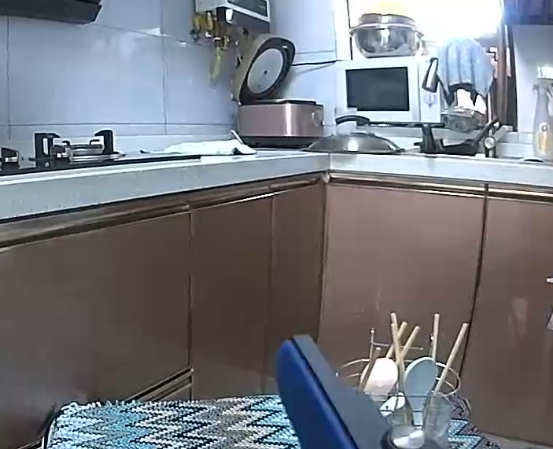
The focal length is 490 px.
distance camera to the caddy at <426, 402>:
50 centimetres
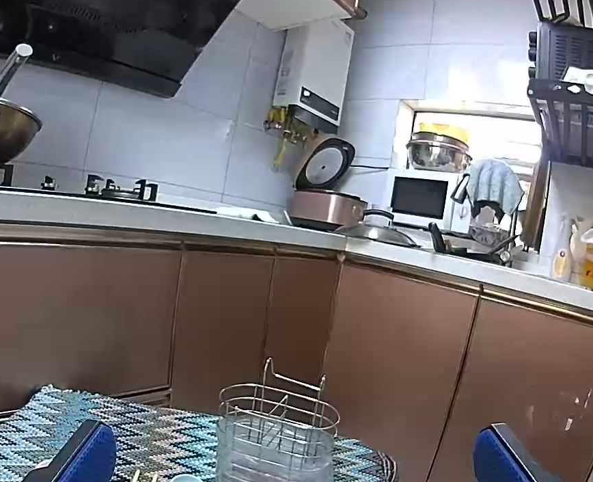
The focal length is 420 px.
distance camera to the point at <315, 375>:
130 centimetres
